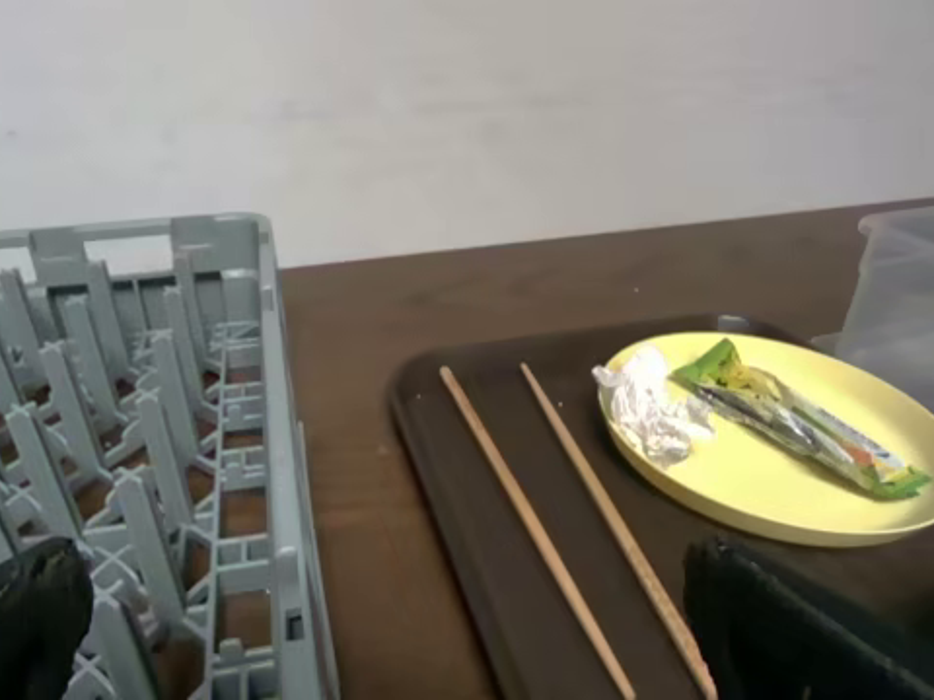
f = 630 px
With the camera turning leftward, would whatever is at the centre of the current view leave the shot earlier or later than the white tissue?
later
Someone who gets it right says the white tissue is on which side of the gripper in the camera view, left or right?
right
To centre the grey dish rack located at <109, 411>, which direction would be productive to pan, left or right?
left
